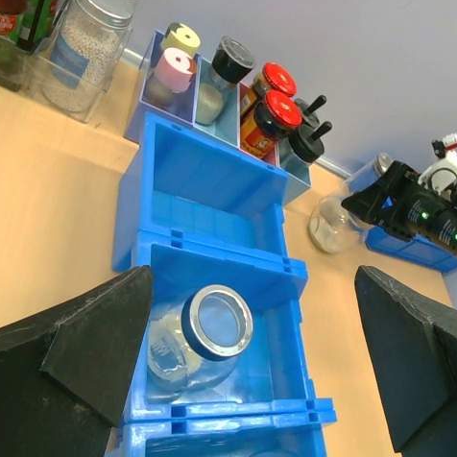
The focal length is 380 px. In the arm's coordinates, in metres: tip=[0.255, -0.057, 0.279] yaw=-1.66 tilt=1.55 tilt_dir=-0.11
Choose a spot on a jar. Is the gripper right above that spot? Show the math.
Jar: pixel (276, 116)
Where the gripper would land: (69, 406)
Gap right in the image ≈ 0.129 m
Gap up in the image ≈ 0.372 m
Image right, in the arm's axes = (cos(yaw), sin(yaw)) = (cos(-1.66), sin(-1.66)) = (-0.089, -0.996)
Image up, in the arm's axes = (-sin(yaw), cos(yaw)) = (0.996, -0.089)
Move = gap right · image right + gap up · image up = 0.129 · (-0.089, -0.996) + 0.372 · (0.996, -0.089) = (0.359, -0.162) m
New position = tip + move = (0.255, -0.057) + (0.359, -0.162) = (0.614, -0.219) m
Length of the move = √(0.359² + (-0.162)²) = 0.394 m
Lined up (within 0.02 m)? 0.394 ≥ 0.02, so no
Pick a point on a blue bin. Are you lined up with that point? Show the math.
Blue bin: pixel (187, 183)
Where the gripper would land: (69, 406)
Gap right in the image ≈ 0.056 m
Gap up in the image ≈ 0.274 m
Image right, in the arm's axes = (cos(yaw), sin(yaw)) = (cos(-1.66), sin(-1.66)) = (-0.089, -0.996)
Image up, in the arm's axes = (-sin(yaw), cos(yaw)) = (0.996, -0.089)
Move = gap right · image right + gap up · image up = 0.056 · (-0.089, -0.996) + 0.274 · (0.996, -0.089) = (0.268, -0.080) m
New position = tip + move = (0.255, -0.057) + (0.268, -0.080) = (0.523, -0.137) m
Length of the move = √(0.268² + (-0.080)²) = 0.280 m
Lined up (within 0.02 m)? 0.280 ≥ 0.02, so no
